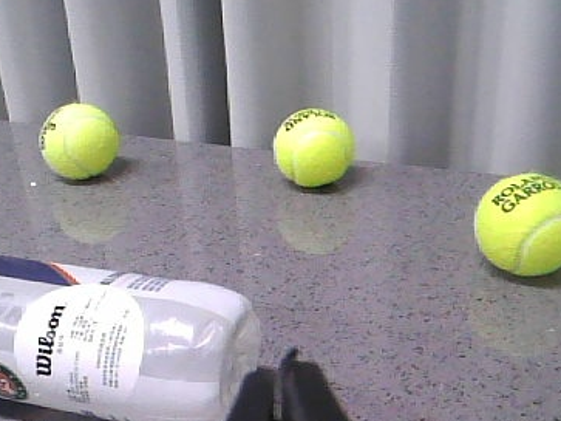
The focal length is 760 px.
For this image, determine the depth of the spot at pixel (348, 332). (Unit: cm)
roughly 45.8 centimeters

how far away is the spot at pixel (53, 353) from the camera in this shot
(Unit: cm)
roughly 36.4 centimeters

The spot at pixel (305, 390) is how far from the spot at pixel (87, 136) in cm?
roughly 57.8 centimeters

Can you estimate how far the spot at pixel (249, 229) is from the spot at pixel (53, 353) in cm?
roughly 24.4 centimeters

The spot at pixel (305, 390) closer than the spot at pixel (152, 307)? Yes or no?
yes

Can you tell how far the spot at pixel (249, 229) is from the camera in cm?
roughly 58.6 centimeters

